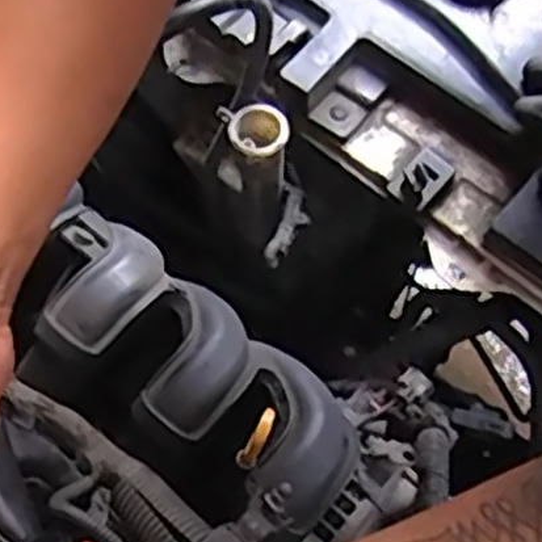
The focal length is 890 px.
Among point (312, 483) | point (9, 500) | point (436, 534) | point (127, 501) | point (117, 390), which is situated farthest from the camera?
point (117, 390)

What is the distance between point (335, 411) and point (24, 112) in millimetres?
274

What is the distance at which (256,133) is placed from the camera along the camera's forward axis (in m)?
0.606

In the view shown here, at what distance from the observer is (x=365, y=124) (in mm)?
629

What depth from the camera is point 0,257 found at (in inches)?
14.85

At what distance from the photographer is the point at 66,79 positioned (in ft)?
1.225

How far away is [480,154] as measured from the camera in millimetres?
621

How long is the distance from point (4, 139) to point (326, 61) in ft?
1.018

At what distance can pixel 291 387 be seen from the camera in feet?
1.811

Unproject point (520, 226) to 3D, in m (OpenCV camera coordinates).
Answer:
(0.159, -0.028, 0.577)

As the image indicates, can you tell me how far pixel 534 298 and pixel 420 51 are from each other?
0.185 metres

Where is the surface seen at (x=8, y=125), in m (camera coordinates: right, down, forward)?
(-0.108, -0.060, 0.366)

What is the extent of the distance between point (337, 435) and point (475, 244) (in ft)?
0.534

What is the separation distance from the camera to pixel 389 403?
1.998ft

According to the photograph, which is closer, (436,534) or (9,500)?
(436,534)

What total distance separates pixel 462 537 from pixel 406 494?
25.0cm

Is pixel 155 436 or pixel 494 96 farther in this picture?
pixel 494 96

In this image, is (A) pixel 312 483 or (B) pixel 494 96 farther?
(B) pixel 494 96

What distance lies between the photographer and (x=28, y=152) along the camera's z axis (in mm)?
373

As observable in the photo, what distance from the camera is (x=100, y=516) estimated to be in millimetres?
456

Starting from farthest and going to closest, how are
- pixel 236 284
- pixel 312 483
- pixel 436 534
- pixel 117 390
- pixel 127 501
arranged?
pixel 236 284
pixel 117 390
pixel 312 483
pixel 127 501
pixel 436 534

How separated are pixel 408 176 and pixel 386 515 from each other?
0.222 metres

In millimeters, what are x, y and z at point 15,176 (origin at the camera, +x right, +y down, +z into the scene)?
(-108, -40, 372)
